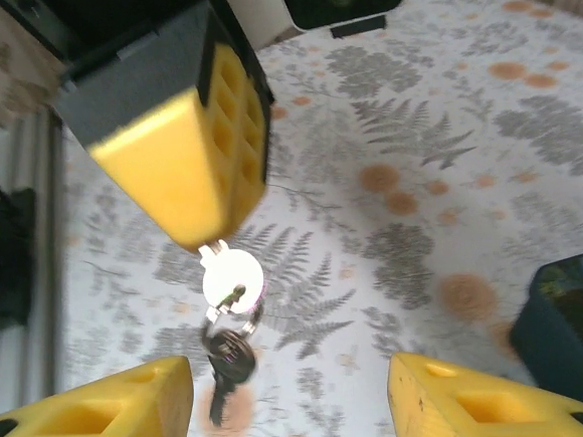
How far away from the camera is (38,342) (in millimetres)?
332

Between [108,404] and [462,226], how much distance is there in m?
0.33

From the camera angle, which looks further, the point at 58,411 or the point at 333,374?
the point at 333,374

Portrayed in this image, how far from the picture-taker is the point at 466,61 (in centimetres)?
50.6

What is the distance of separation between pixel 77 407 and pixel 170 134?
6.5cm

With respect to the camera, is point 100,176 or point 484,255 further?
point 100,176

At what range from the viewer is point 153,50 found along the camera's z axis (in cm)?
11.4

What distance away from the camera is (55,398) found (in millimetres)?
70

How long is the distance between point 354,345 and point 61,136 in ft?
1.68

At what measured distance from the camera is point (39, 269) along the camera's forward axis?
389 mm

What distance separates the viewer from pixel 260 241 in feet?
1.20

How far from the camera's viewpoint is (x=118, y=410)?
0.228ft

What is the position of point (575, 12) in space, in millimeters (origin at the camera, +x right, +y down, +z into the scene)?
(394, -286, 550)

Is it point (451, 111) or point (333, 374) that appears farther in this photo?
point (451, 111)

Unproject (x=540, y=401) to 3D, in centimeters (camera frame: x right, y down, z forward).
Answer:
(4.3, 3.1, 6.7)

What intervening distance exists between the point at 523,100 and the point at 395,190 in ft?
0.64

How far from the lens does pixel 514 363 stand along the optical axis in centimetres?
25.9
